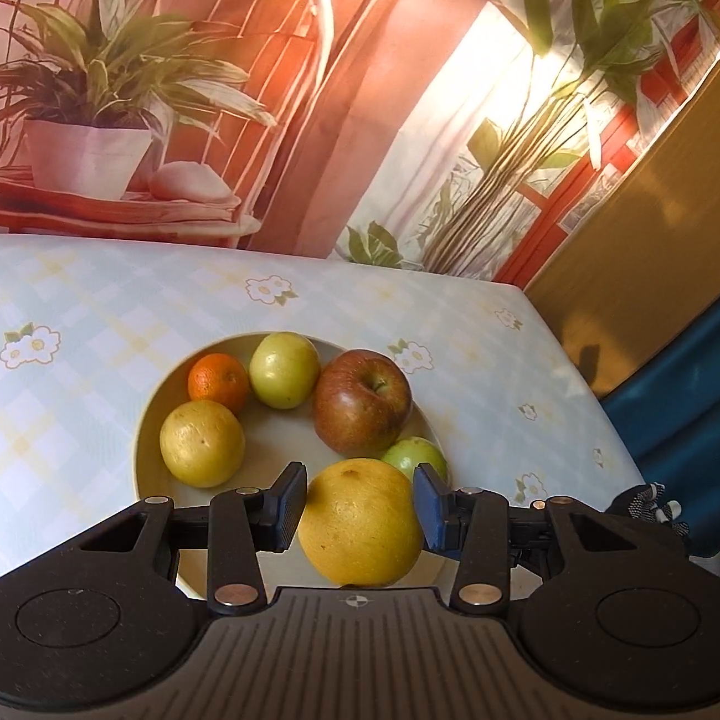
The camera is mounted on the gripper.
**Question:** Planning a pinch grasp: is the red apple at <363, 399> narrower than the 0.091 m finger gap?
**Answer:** yes

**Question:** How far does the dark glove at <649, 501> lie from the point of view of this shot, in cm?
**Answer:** About 36.3 cm from the camera.

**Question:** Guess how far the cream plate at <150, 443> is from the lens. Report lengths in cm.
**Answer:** Somewhere near 19.7 cm.

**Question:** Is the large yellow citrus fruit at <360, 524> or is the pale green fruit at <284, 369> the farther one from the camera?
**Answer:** Farther: the pale green fruit

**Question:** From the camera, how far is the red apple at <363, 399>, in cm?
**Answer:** The depth is 23.5 cm.

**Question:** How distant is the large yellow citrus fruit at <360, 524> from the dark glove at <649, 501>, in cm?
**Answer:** Best guess: 40.1 cm.

